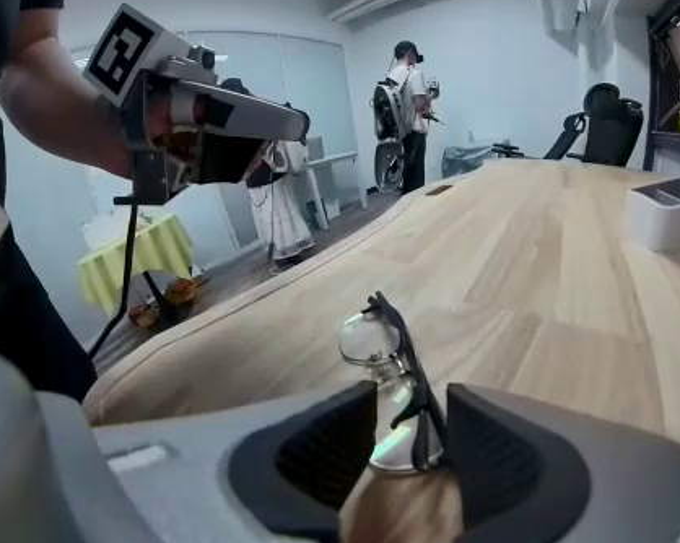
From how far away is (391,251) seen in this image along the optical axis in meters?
0.31

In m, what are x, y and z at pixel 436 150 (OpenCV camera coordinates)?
(1.280, -1.720, 3.003)

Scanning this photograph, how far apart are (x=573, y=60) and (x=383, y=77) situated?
254.3 centimetres

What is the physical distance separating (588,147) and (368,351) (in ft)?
4.14

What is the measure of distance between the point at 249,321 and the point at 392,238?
0.691 ft

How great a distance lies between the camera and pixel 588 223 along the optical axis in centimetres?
23.5

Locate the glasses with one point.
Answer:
(394, 366)

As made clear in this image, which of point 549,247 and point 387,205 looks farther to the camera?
point 387,205

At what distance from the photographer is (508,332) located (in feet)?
0.47

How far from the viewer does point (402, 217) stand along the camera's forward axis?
412 millimetres

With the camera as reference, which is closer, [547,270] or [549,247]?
[547,270]

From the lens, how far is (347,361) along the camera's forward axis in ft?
0.56

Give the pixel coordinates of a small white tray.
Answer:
[675,208]

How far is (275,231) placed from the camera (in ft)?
6.88

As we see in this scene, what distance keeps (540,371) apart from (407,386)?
8.5 centimetres

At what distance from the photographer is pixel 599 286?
14.0 cm

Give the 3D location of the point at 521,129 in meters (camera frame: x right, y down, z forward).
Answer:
(2.060, -1.744, 2.108)

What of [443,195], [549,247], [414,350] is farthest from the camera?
[443,195]

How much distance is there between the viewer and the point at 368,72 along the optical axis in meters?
3.07
